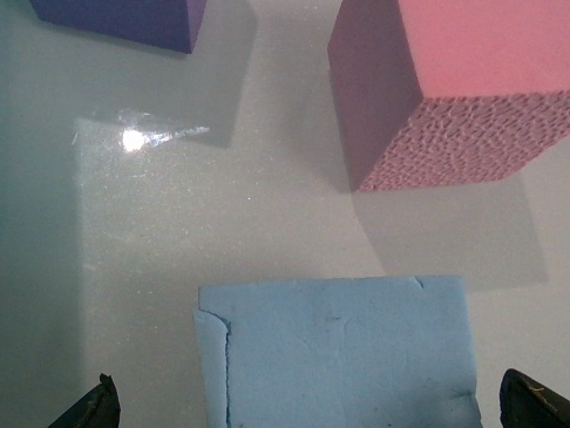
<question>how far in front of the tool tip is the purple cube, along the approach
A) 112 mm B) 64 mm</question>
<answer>A</answer>
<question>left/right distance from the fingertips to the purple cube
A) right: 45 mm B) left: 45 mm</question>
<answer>B</answer>
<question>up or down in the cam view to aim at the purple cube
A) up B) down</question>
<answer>A</answer>
